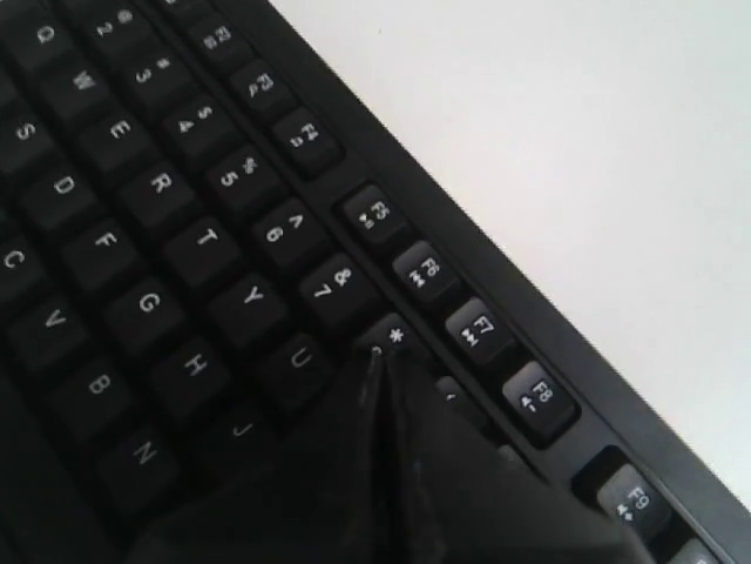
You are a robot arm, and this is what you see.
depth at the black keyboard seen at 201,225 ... 142 mm
